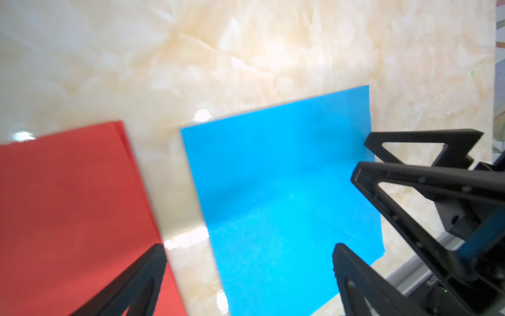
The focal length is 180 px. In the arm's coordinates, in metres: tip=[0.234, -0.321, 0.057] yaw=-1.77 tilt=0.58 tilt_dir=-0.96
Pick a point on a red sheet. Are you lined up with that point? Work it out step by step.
Red sheet: at (77, 225)
Spot straight below the gripper: (226, 219)
Gap right in the image ≈ -0.088 m
Gap up in the image ≈ 0.012 m, after correcting for the viewing angle (in raw pixels, the point is below the landing spot)
Image right, in the arm's axes = (cos(yaw), sin(yaw)) = (cos(-1.77), sin(-1.77)) = (-0.198, -0.980)
Image up, in the arm's axes = (-sin(yaw), cos(yaw)) = (0.980, -0.198)
Move = gap right · image right + gap up · image up = -0.088 · (-0.198, -0.980) + 0.012 · (0.980, -0.198) = (0.029, 0.084) m
New position = tip + move = (0.234, -0.321) + (0.029, 0.084) = (0.263, -0.237) m
Length of the move = √(0.029² + 0.084²) = 0.089 m
Lined up (within 0.02 m)? 0.089 ≥ 0.02, so no
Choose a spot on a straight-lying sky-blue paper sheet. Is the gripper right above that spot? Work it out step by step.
Straight-lying sky-blue paper sheet: at (274, 160)
Spot straight below the gripper: (226, 219)
Gap right in the image ≈ 0.043 m
Gap up in the image ≈ 0.041 m
Image right, in the arm's axes = (cos(yaw), sin(yaw)) = (cos(-1.77), sin(-1.77)) = (-0.198, -0.980)
Image up, in the arm's axes = (-sin(yaw), cos(yaw)) = (0.980, -0.198)
Move = gap right · image right + gap up · image up = 0.043 · (-0.198, -0.980) + 0.041 · (0.980, -0.198) = (0.032, -0.050) m
New position = tip + move = (0.234, -0.321) + (0.032, -0.050) = (0.266, -0.371) m
Length of the move = √(0.032² + (-0.050)²) = 0.059 m
Lined up (within 0.02 m)? 0.059 ≥ 0.02, so no
